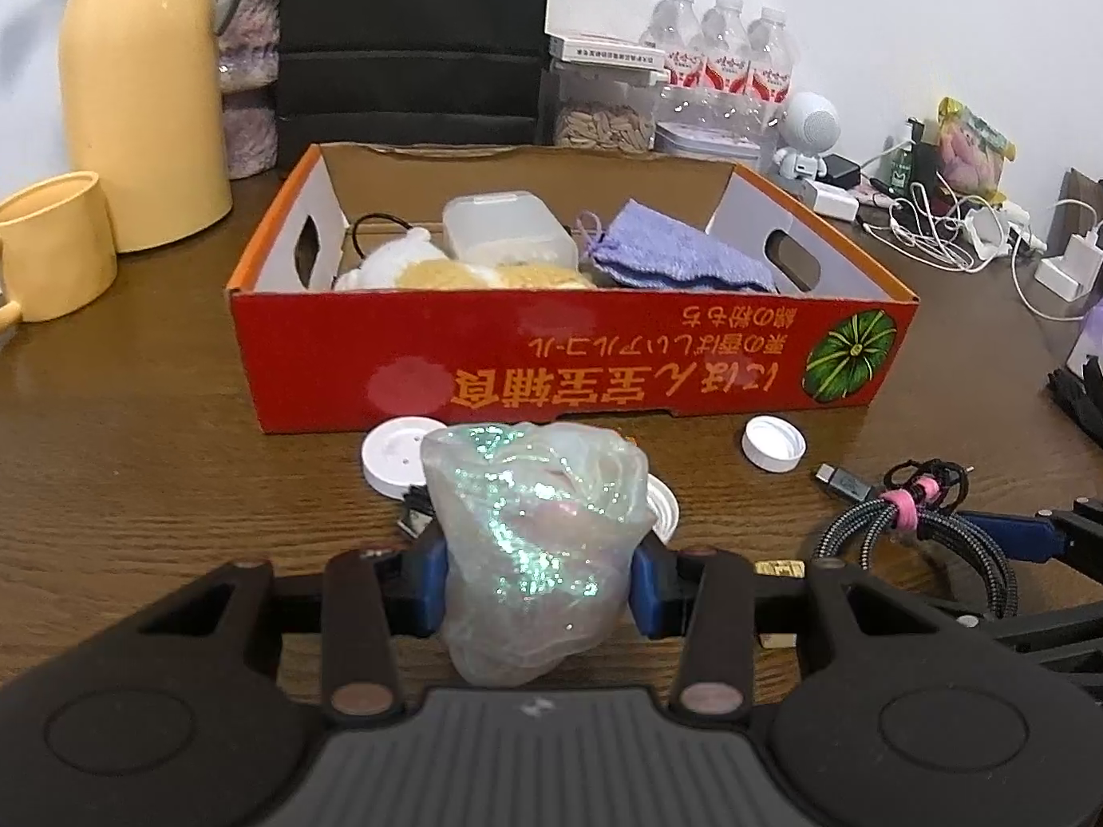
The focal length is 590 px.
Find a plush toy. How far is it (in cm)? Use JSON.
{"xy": [407, 264], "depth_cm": 27.2}
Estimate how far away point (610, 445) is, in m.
0.133
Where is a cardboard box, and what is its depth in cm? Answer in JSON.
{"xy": [331, 361], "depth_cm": 22.5}
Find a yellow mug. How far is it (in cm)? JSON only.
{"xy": [48, 239], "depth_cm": 27.3}
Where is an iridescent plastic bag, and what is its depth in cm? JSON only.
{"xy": [544, 512], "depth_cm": 11.9}
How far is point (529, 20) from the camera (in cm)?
47.7
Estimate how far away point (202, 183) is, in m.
0.396
